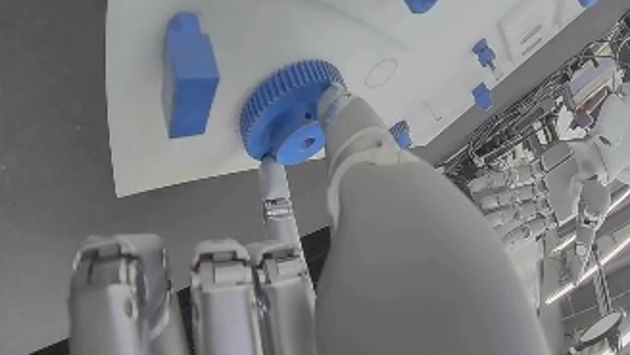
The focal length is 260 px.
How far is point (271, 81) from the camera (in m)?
0.11
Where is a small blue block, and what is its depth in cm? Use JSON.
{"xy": [191, 73], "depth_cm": 5.8}
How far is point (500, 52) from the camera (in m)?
0.21
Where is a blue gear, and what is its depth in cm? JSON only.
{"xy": [281, 116], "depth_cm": 12.4}
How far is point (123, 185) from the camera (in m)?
0.11
